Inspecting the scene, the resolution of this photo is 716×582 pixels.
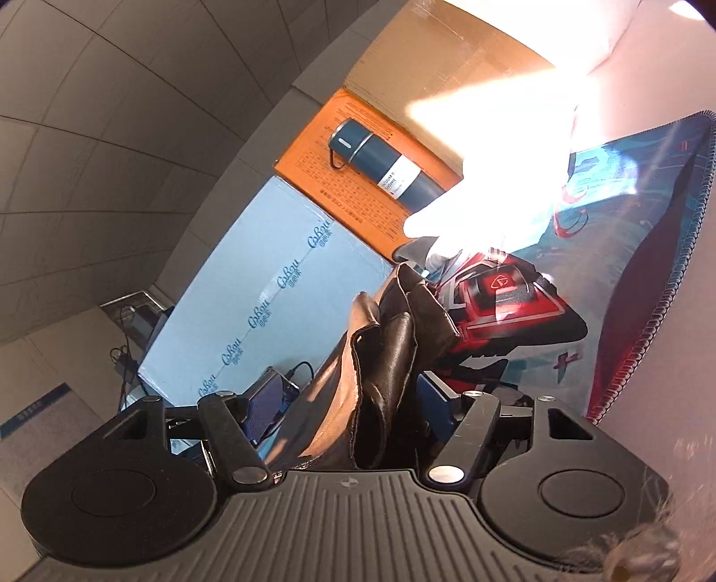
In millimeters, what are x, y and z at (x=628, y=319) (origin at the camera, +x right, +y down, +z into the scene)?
(109, 9, 94)

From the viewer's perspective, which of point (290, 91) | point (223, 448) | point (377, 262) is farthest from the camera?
point (290, 91)

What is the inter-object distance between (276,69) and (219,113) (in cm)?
84.3

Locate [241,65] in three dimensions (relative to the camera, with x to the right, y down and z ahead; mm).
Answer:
(-963, -2136, 2413)

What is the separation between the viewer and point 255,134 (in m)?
3.64

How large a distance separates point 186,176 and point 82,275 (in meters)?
1.51

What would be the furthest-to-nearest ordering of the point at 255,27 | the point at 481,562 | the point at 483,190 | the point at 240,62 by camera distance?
1. the point at 240,62
2. the point at 255,27
3. the point at 483,190
4. the point at 481,562

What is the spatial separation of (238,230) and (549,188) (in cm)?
47.3

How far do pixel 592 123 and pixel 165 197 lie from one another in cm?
365.2

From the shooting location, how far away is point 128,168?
2140 mm

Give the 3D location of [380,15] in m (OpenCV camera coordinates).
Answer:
(0.434, -3.587, 3.095)

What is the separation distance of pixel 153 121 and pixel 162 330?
237.4 cm

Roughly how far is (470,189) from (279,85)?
3871mm

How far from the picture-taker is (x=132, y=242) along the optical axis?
2.99 m

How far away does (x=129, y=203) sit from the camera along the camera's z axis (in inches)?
98.71

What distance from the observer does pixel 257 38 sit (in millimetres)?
2237

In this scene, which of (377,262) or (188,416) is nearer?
(188,416)

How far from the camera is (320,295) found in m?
0.56

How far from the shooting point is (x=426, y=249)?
36.5 cm

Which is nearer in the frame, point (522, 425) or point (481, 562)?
point (481, 562)

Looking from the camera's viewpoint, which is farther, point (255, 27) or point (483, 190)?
point (255, 27)

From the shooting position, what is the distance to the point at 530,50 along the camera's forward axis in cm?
35.3

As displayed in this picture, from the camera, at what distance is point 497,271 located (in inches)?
8.78
